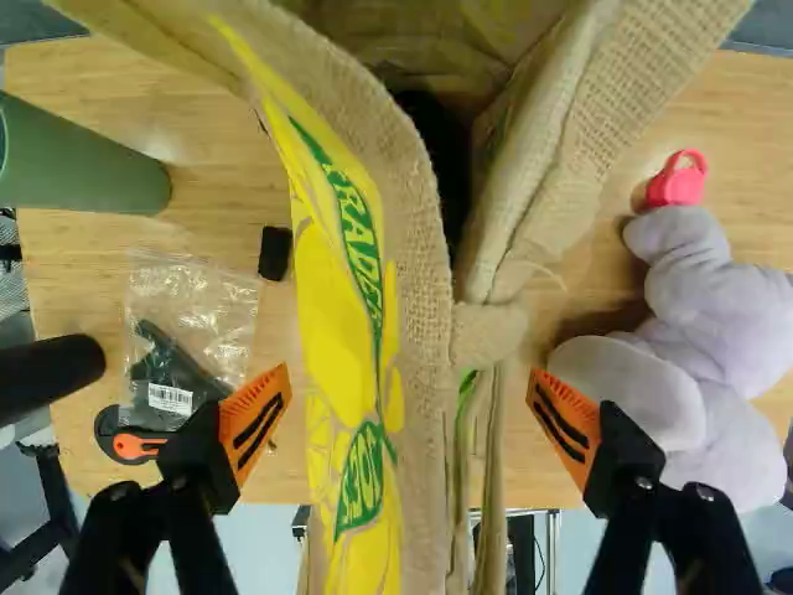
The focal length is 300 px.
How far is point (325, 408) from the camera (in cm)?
28.4
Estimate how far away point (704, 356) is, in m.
0.27
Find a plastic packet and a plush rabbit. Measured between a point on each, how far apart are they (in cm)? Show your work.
Plastic packet: pixel (191, 309), depth ≈ 36.7 cm
Plush rabbit: pixel (714, 347), depth ≈ 26.7 cm
Difference across the image ≈ 55.5 cm
Depth difference = 36.7 - 26.7 = 10.0 cm
Straight-line distance = sqrt(difference across the image^2 + depth difference^2) = sqrt(55.5^2 + 10.0^2) = 56.4 cm
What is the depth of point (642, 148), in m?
0.34
